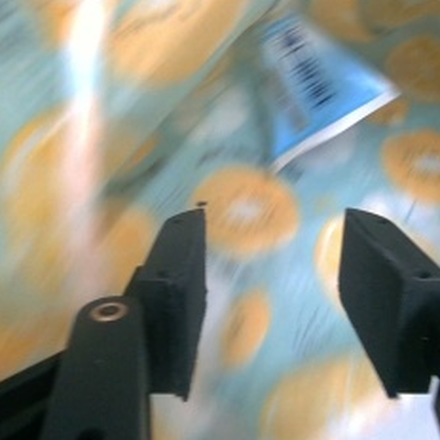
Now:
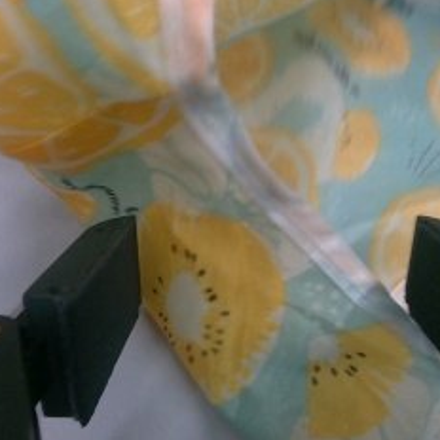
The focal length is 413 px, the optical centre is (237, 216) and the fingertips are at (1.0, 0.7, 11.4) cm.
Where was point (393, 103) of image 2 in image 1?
[285, 272]
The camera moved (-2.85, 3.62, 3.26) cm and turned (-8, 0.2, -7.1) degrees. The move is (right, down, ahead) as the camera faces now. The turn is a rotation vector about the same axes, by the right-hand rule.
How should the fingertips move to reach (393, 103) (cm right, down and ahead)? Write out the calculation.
Match in image 1: (285, 272)
Lens distortion: small
Corrected for the turn = (285, 272) rotated by (8, -0.2, 7.1) degrees = (279, 219)
Shift in y = 219 - 103 = 116 px
Pixels from centre = 219 - 216 = 3 px
Depth = (focal length * move down - pixels from centre * move ahead) / shift = (413 * 3.62 - 3 * 3.26) / 116 = (1495.06 - 9.78) / 116 = 1485.28 / 116 = 12.8 cm
Right of the camera = (x - centre x) * depth / focal length = (393 - 237) * 12.8 / 413 = 4.8 cm
Down from the camera = (y - centre y) * depth / focal length = (103 - 216) * 12.8 / 413 = -3.5 cm
Offset = (right, down, depth) - fingertips = (4.8, -3.5, 12.8) - (1.0, 0.7, 11.4) = (3.8, -4.2, 1.4) cm
Between the fingers? no
